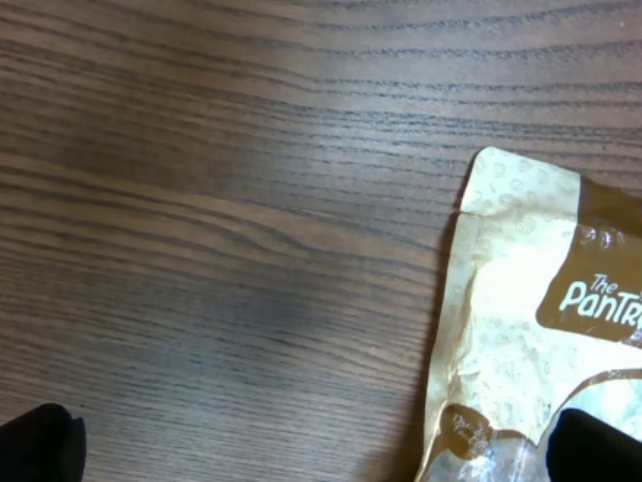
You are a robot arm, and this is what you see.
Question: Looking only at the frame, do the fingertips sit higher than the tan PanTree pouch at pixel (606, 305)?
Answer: no

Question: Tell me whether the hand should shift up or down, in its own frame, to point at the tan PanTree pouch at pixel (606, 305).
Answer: down

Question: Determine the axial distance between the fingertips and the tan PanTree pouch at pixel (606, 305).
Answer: 10 centimeters

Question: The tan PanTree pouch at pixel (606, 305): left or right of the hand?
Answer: right

